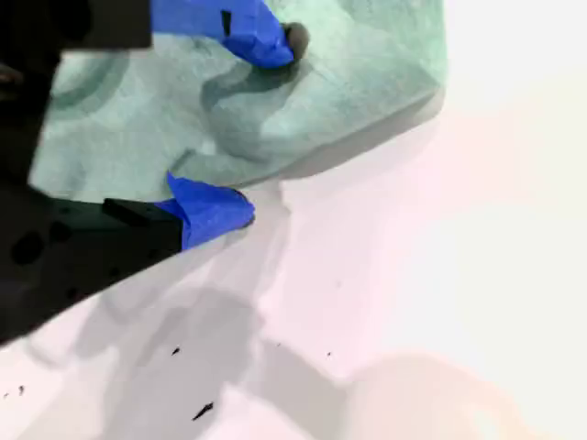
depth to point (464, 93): 13.7 cm
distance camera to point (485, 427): 11.5 cm
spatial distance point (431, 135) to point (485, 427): 10.0 cm
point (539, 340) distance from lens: 11.5 cm
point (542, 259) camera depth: 11.9 cm
